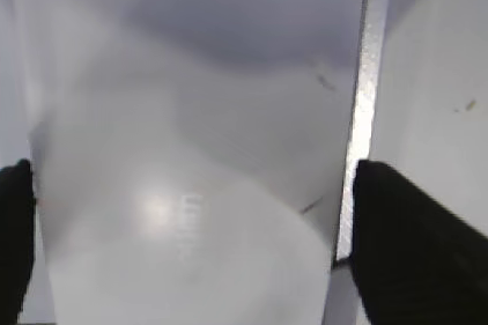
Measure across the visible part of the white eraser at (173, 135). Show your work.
Actual size: about 6.0 cm
Edge pixels: (32, 135), (346, 135)
Size in the image = 346 - 32 = 314 px
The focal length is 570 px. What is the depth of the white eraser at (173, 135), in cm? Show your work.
Depth = focal length * actual size / size in the image = 570 * 6.0 / 314 = 10.9 cm
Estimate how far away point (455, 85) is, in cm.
15.1
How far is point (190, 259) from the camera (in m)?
0.120
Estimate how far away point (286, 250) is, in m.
0.119
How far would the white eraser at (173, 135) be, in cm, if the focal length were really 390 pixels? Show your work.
Depth = focal length * actual size / size in the image = 390 * 6.0 / 314 = 7.5 cm
